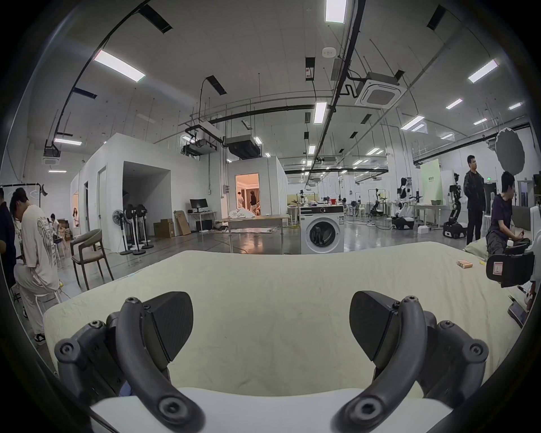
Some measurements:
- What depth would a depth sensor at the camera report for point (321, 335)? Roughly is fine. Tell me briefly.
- About 0.3 m.
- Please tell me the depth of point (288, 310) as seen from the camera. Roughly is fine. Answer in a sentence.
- Its depth is about 0.4 m.
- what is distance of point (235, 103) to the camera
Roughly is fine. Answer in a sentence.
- I'd estimate 5.3 m.
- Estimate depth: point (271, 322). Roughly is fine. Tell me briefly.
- About 0.4 m from the camera.
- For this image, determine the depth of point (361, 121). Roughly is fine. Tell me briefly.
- 6.4 m from the camera.
